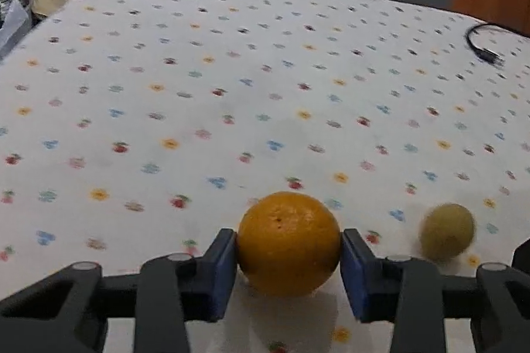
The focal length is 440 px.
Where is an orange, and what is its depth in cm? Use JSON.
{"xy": [287, 237], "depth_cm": 13.4}
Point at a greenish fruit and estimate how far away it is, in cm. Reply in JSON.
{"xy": [447, 232], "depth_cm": 18.3}
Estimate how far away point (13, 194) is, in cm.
17.0
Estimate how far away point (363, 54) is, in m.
0.333
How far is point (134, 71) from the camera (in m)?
0.260
